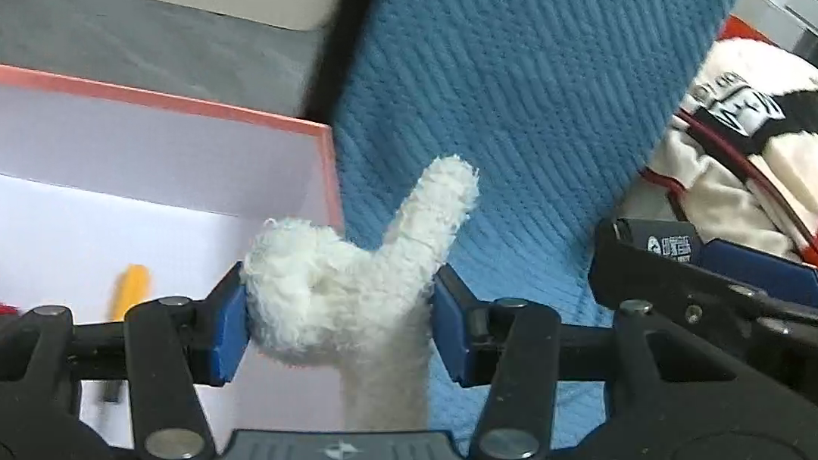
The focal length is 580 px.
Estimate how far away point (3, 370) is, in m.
0.078
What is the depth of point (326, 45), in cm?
41.7
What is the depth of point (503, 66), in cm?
46.4
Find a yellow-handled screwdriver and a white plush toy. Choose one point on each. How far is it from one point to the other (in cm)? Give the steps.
Yellow-handled screwdriver: pixel (127, 286), depth: about 39.2 cm
White plush toy: pixel (344, 288), depth: about 13.9 cm
Difference across the image: about 17.4 cm
Depth difference = 39.2 - 13.9 = 25.3 cm
Total distance = sqrt(difference across the image^2 + depth difference^2) = sqrt(17.4^2 + 25.3^2) = 30.7 cm
